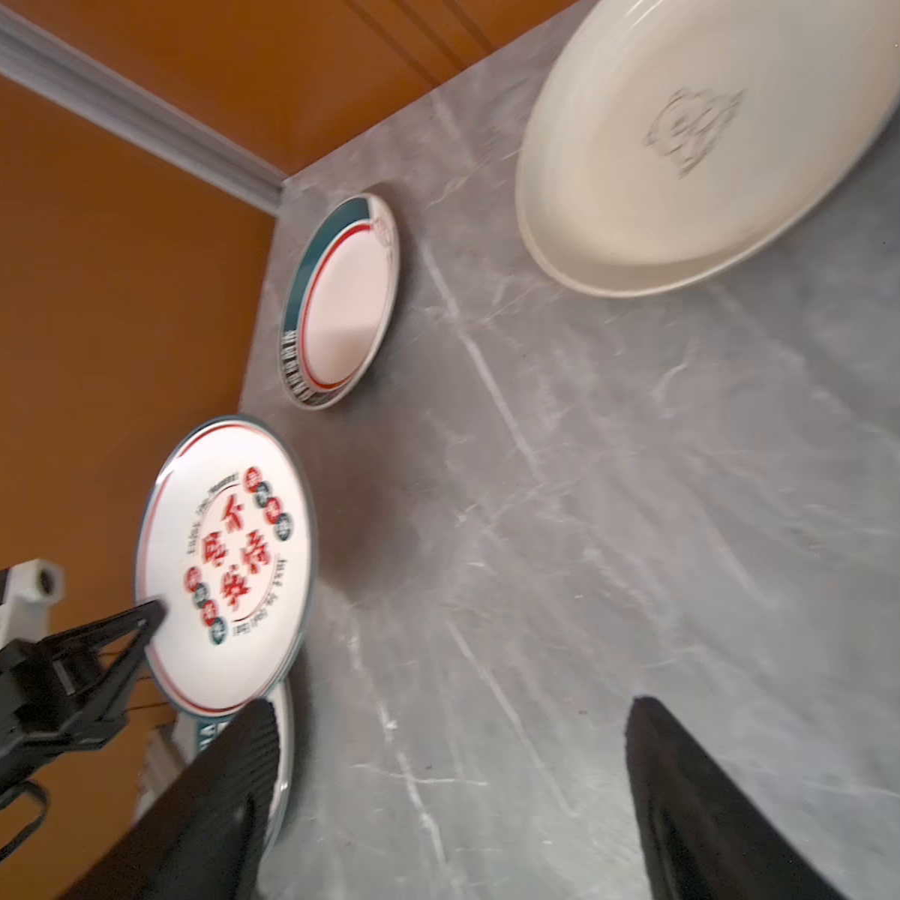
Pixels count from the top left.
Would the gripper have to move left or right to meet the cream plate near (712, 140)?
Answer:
Right.
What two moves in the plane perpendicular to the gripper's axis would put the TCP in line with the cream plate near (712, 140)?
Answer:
143 mm right / 98 mm up.
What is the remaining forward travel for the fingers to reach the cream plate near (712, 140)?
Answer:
About 243 mm.
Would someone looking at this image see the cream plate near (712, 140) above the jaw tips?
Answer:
Yes.
